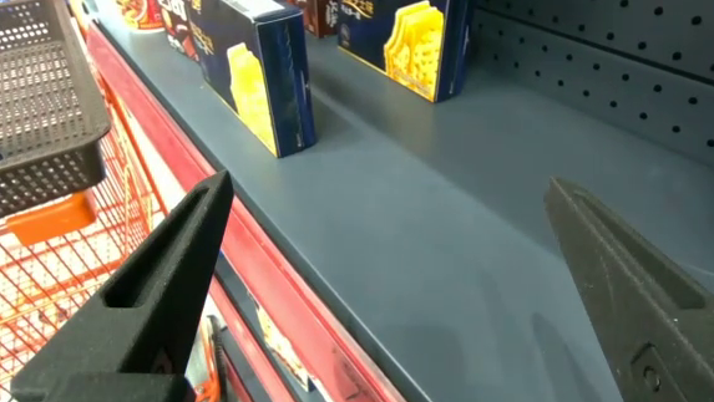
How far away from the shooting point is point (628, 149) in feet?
1.015

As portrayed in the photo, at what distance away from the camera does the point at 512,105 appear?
354mm

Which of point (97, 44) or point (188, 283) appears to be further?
point (97, 44)

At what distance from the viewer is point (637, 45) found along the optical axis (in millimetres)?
295

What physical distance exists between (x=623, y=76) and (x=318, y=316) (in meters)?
0.296

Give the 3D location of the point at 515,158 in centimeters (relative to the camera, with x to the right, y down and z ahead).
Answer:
(11.8, -3.2, 30.2)

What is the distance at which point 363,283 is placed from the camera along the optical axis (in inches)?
8.88

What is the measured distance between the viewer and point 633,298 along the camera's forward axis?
0.267ft

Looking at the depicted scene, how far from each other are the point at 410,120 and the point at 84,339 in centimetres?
29.7

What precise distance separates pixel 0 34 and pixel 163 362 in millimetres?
884

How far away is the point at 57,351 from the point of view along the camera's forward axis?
0.220ft

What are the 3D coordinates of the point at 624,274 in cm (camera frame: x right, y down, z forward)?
(5.6, 1.5, 8.4)

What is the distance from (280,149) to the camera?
0.293m

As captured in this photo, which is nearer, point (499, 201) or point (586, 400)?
point (586, 400)

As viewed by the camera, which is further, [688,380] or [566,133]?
[566,133]

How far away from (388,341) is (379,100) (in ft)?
0.735

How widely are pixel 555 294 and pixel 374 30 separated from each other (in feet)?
0.904

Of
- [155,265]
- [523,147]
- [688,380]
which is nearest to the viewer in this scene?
[688,380]

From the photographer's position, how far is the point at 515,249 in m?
0.241

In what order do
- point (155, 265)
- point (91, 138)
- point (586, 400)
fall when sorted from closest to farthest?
point (155, 265), point (586, 400), point (91, 138)

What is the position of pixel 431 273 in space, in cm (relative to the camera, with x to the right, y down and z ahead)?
(4.3, 4.1, 23.0)

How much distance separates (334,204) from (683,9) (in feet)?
0.871

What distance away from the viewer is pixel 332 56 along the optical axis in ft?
1.383
